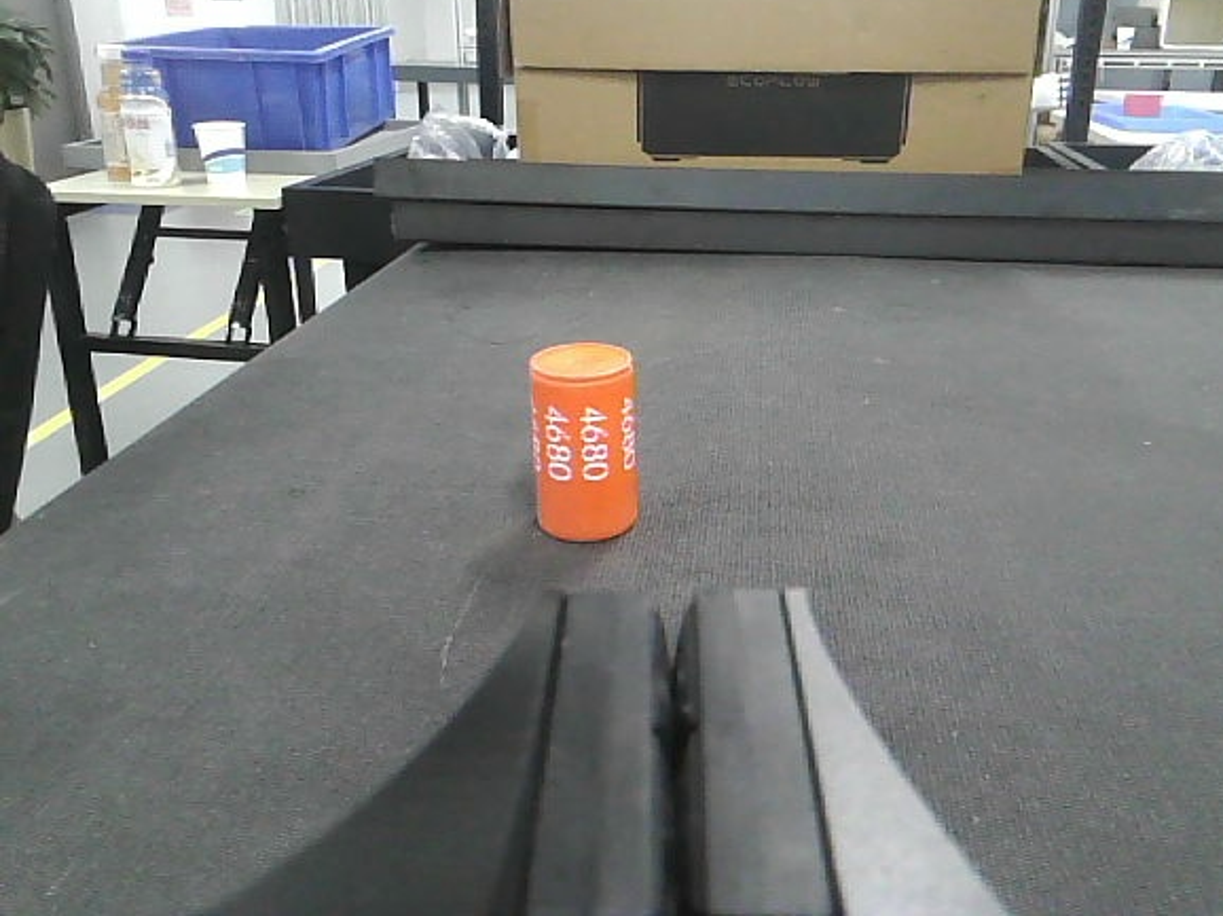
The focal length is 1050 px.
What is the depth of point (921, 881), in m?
0.072
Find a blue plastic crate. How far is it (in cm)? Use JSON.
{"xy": [263, 83], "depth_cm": 158.2}
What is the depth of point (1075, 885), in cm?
29.5
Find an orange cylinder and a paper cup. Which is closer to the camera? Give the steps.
Orange cylinder: at (582, 443), depth ≈ 45.0 cm
Paper cup: at (218, 151), depth ≈ 150.3 cm
Depths: 45.0 < 150.3
Closer: orange cylinder
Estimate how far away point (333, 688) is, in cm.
37.0
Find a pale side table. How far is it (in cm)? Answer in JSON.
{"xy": [176, 195], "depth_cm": 144.3}
